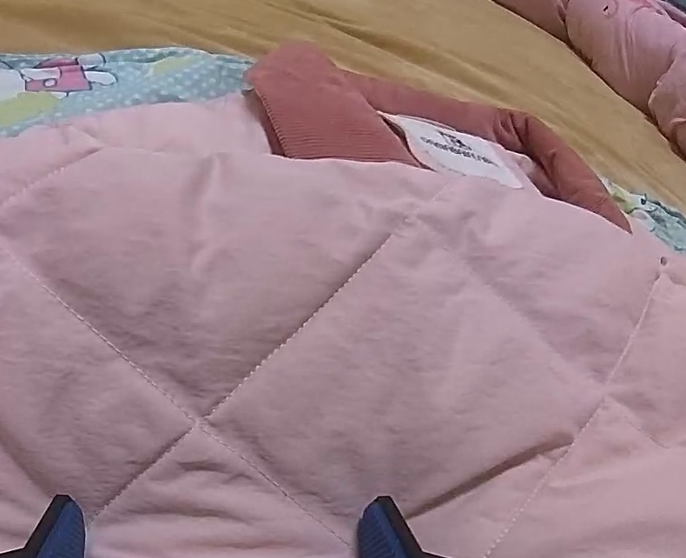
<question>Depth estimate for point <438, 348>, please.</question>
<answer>12.7 cm</answer>
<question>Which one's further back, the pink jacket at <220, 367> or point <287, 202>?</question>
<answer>point <287, 202></answer>
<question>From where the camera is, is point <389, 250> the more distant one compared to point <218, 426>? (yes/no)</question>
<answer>yes</answer>
